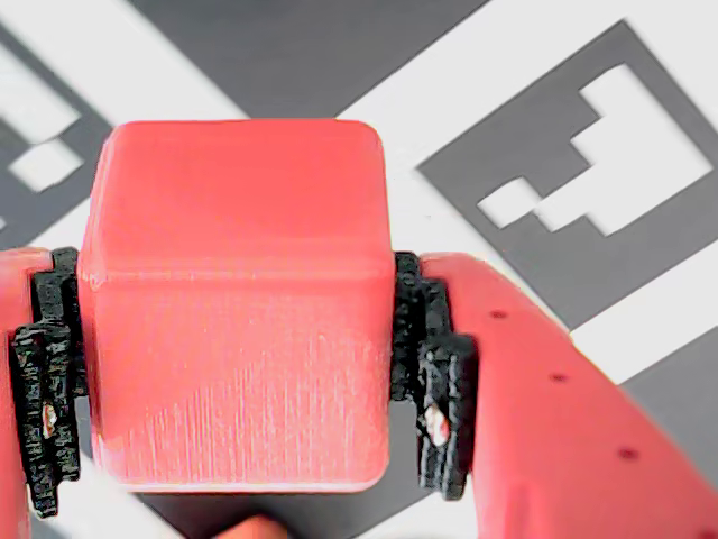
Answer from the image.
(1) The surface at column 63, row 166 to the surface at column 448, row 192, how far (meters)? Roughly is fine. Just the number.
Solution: 0.05
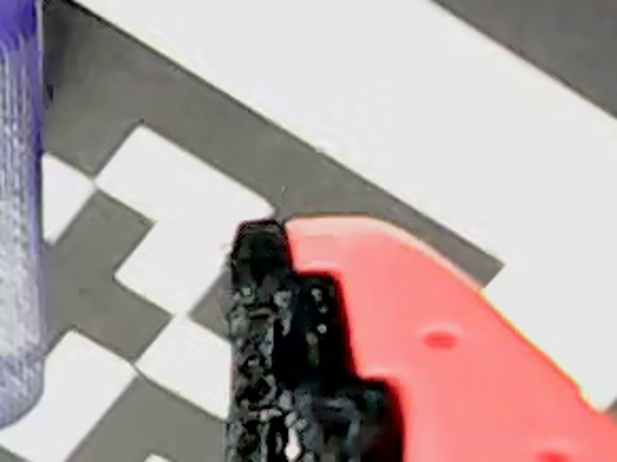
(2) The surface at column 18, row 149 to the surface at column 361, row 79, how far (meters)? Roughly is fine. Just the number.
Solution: 0.02
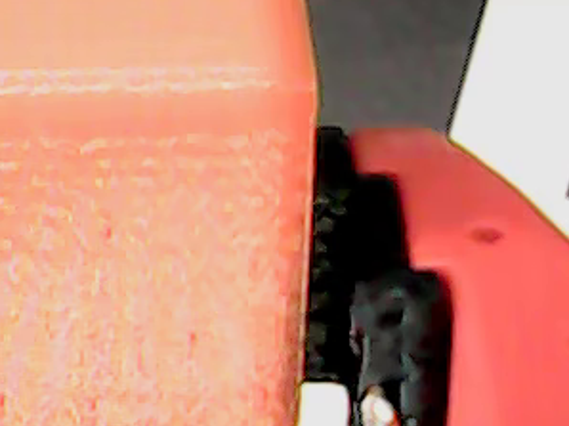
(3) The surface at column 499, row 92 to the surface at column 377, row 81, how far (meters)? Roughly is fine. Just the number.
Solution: 0.01
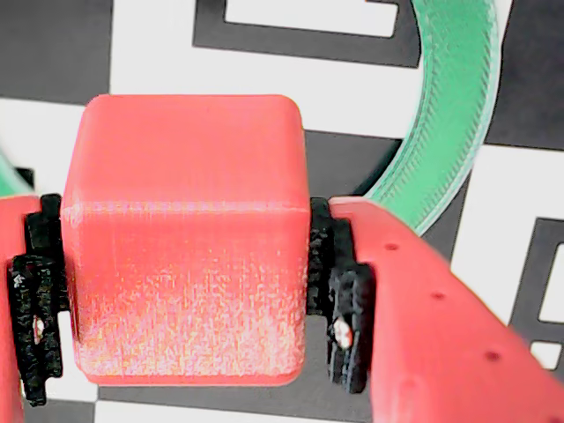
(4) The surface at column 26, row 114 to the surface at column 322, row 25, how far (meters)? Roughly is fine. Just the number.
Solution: 0.04
